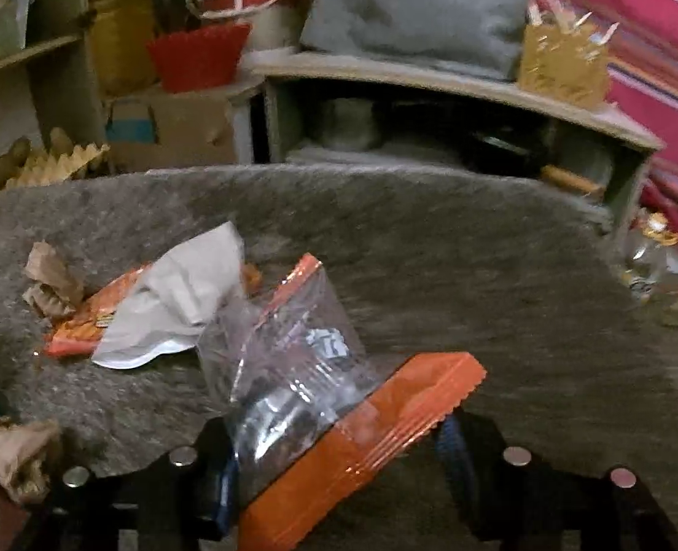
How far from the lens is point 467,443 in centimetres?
8.0

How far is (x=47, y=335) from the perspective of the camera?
203 mm

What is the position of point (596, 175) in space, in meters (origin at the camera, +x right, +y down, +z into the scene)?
(0.510, -0.204, 0.610)

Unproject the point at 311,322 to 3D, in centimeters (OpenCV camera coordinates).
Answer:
(-1.0, 1.6, 13.3)

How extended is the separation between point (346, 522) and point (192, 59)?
30.03 inches

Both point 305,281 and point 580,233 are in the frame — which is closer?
point 305,281

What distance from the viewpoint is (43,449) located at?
4.57 inches

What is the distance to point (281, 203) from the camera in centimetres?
31.5

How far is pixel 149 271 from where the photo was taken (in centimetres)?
21.7

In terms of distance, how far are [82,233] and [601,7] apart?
1153 mm

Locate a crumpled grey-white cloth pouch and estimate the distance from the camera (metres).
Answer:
(175, 306), 0.191 metres

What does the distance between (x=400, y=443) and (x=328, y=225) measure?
8.79 inches

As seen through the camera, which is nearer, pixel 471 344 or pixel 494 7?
pixel 471 344

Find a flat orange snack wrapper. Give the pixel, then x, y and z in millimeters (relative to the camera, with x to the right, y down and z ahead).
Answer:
(86, 324), at (-160, 30, 199)

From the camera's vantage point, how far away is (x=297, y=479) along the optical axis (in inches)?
3.17

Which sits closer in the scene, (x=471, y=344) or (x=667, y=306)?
(x=471, y=344)

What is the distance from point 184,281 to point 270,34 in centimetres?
82.1

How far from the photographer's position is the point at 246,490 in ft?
0.268

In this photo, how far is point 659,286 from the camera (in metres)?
0.943

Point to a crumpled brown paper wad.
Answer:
(21,456)
